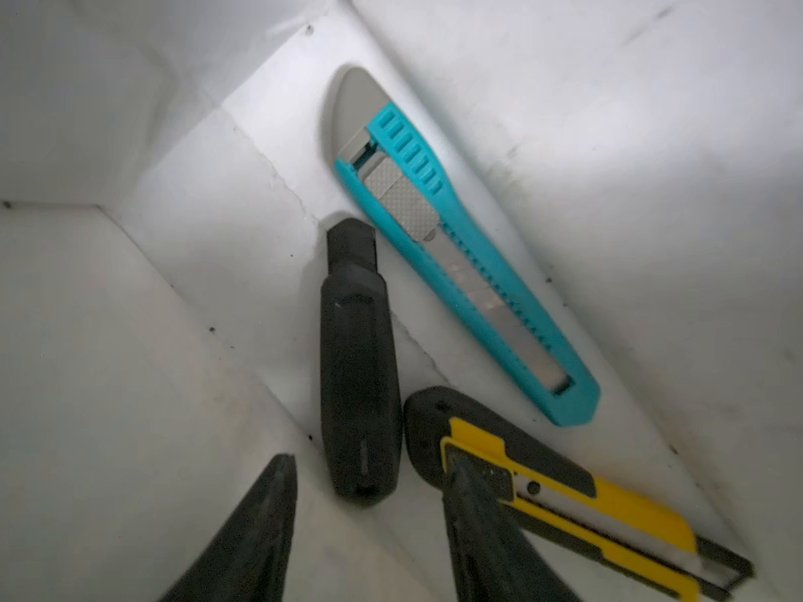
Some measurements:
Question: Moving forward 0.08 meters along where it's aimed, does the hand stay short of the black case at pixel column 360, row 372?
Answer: nope

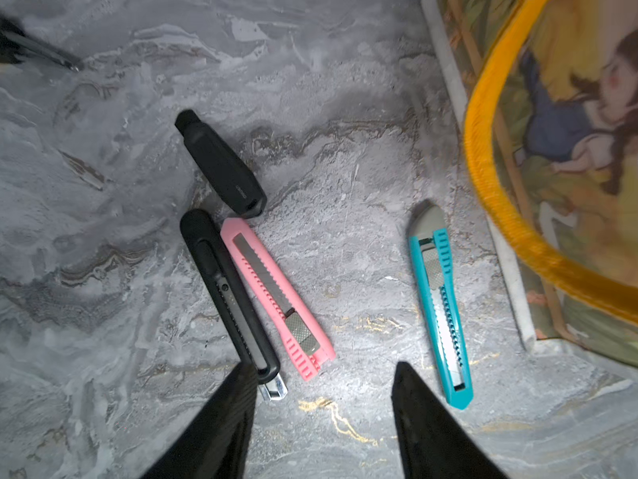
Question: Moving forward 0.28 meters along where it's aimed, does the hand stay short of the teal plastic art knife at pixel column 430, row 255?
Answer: nope

